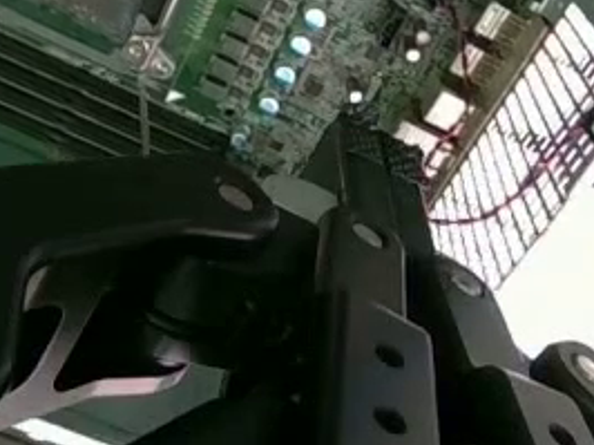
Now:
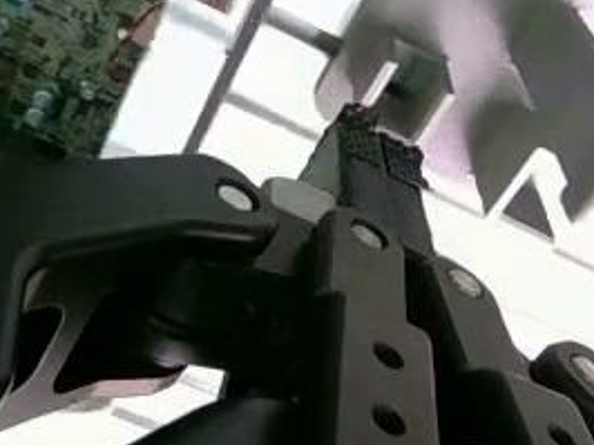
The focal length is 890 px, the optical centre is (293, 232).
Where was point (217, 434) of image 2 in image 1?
on the gripper
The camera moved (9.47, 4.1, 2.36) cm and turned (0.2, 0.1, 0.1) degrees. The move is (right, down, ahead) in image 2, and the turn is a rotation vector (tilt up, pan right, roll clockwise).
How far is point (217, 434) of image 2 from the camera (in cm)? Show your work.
Match in image 1: it moves with the camera, so can't triangulate
Depth by eye ≈ 8.2 cm
